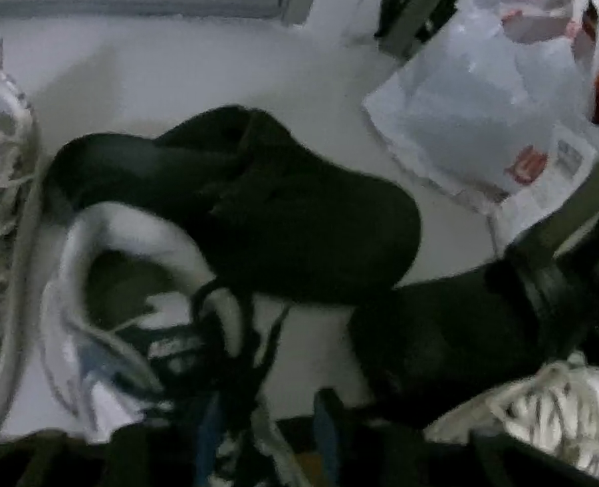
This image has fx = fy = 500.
What depth would a depth sensor at the camera report for the surface at <449, 84>?
1) 43.4 centimeters 2) 81.5 centimeters 3) 12.4 centimeters 4) 23.2 centimeters
1

From this vantage point, how far off is the surface at <419, 54>?
1) 49.2 centimeters 2) 30.4 centimeters 3) 18.8 centimeters
1

Straight-line distance, the surface at <57, 114> to the surface at <281, 114>?
1) 22.5 centimeters 2) 13.1 centimeters
1

Is the gap between the camera and the surface at <70, 5> smaller than 98 centimeters?
1) No 2) Yes
2

Is it more than 74 centimeters from the camera to the surface at <57, 114>?
1) Yes 2) No
2

I want the depth gap: how far behind the surface at <344, 172> is the surface at <281, 114>?
1) 13.0 centimeters 2) 5.2 centimeters 3) 8.2 centimeters
1

Quick one: depth of the surface at <100, 223>?
1) 36.9 centimeters 2) 8.5 centimeters 3) 22.6 centimeters 4) 13.9 centimeters
3

